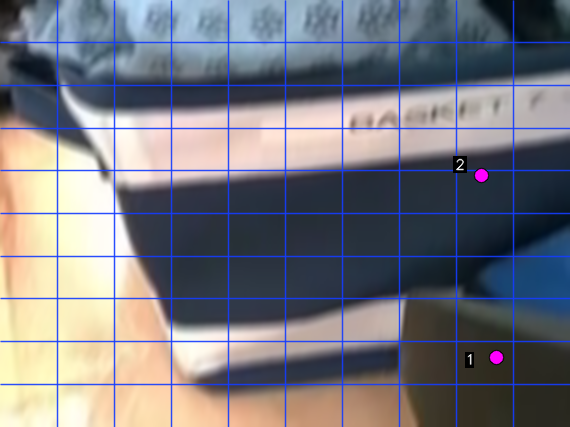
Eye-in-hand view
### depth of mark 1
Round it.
4 inches

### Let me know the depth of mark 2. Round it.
11 inches

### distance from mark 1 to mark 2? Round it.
8 inches

